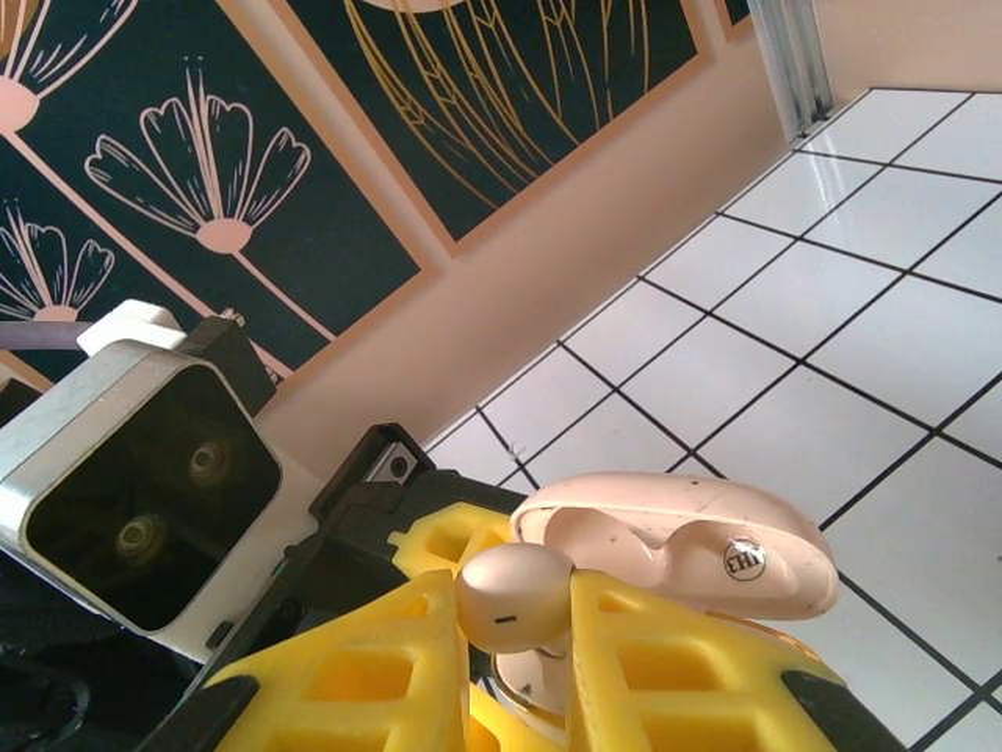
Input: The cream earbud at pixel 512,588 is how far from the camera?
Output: 8.3 cm
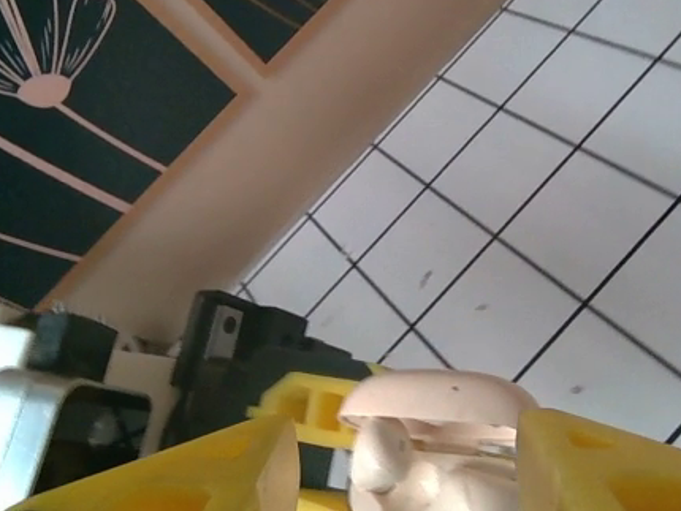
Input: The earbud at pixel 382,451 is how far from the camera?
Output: 14.3 cm
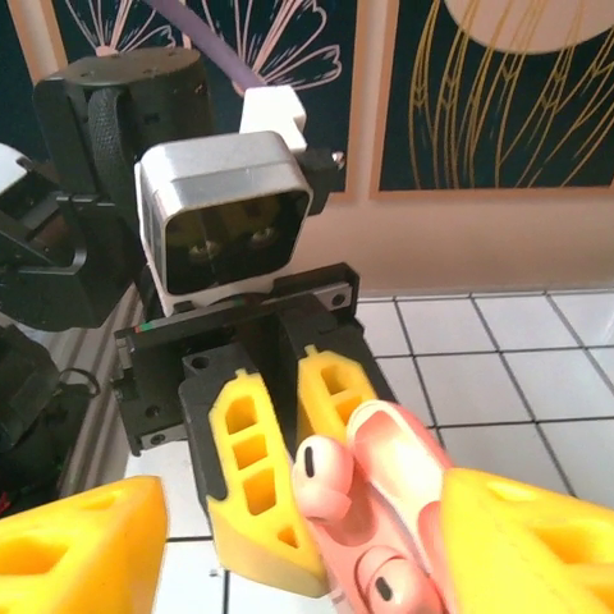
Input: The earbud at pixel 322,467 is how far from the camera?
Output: 12.8 cm
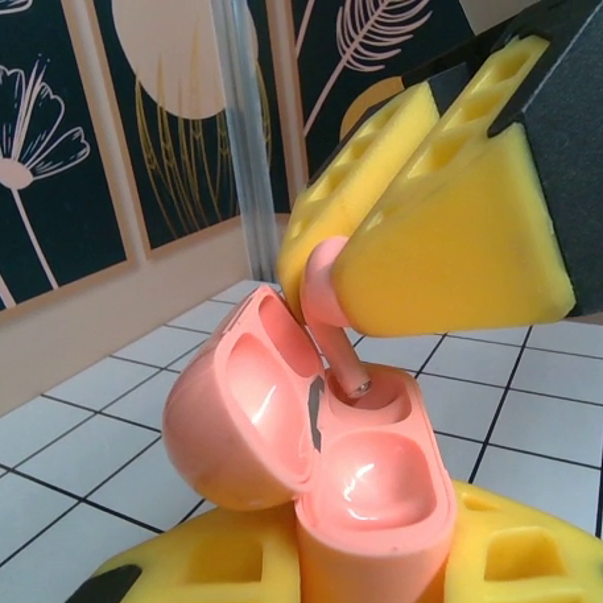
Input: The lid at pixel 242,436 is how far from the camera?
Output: 6.2 cm
